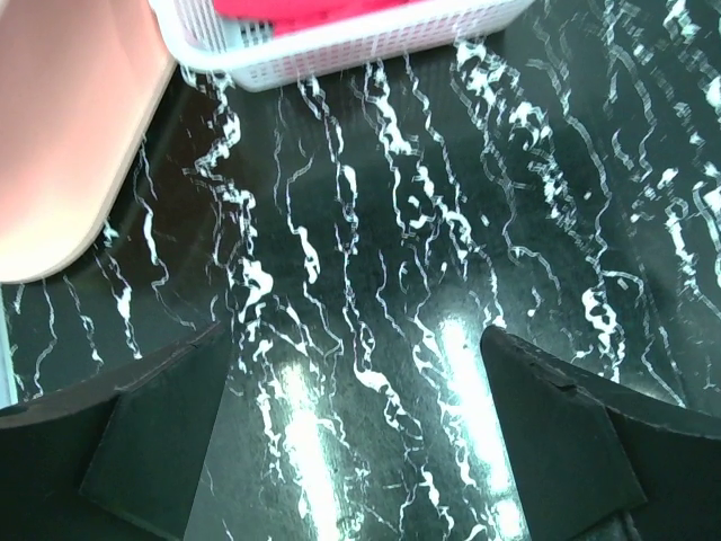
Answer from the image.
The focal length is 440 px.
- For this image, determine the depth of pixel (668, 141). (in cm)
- 42.4 cm
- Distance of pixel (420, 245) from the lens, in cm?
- 41.2 cm
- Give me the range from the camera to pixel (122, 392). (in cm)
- 8.2 cm
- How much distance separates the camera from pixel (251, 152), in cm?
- 42.3 cm
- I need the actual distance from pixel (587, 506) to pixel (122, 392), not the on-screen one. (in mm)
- 90 mm
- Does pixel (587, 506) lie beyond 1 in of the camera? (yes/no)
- yes
